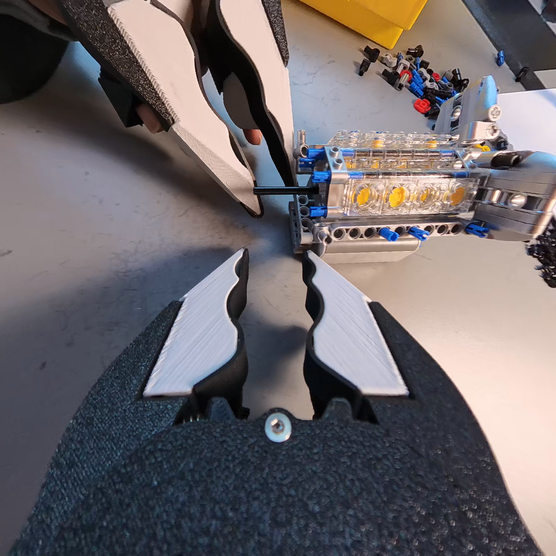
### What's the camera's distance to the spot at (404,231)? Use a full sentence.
The spot at (404,231) sits 11.8 cm from the camera.

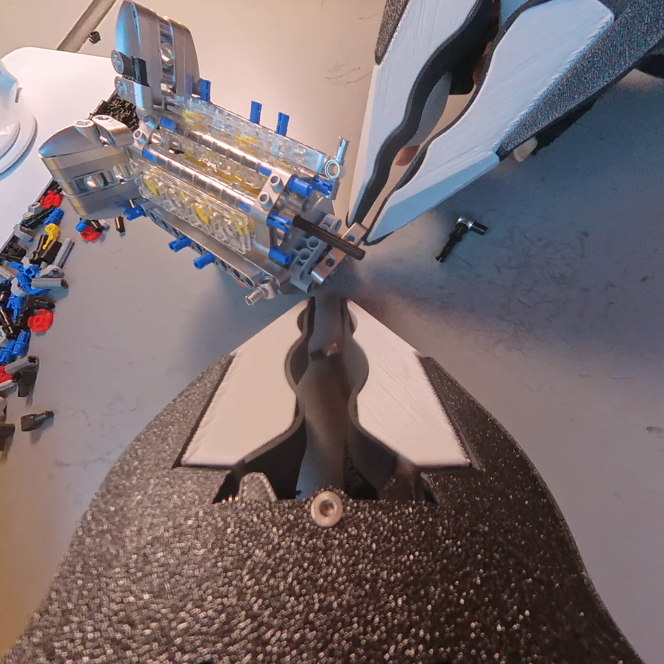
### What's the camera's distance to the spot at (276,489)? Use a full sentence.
The spot at (276,489) sits 13.8 cm from the camera.

